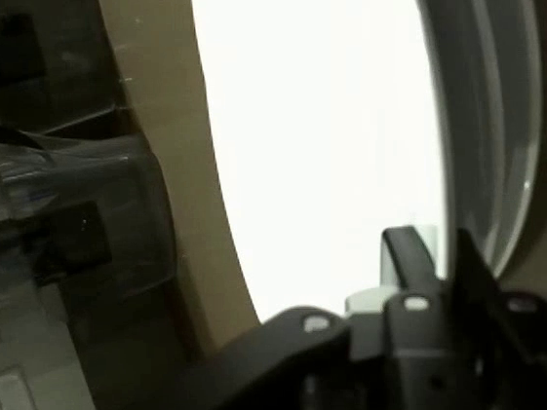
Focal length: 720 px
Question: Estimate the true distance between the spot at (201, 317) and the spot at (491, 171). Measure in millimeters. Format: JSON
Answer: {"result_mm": 523}

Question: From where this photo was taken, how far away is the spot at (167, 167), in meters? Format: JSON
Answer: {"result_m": 0.600}

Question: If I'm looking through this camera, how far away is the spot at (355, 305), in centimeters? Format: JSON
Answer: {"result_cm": 14.0}

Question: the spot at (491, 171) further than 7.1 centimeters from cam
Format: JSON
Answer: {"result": true}

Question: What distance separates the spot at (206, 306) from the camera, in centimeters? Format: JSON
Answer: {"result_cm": 62.4}

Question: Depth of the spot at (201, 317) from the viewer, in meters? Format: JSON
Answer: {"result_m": 0.649}

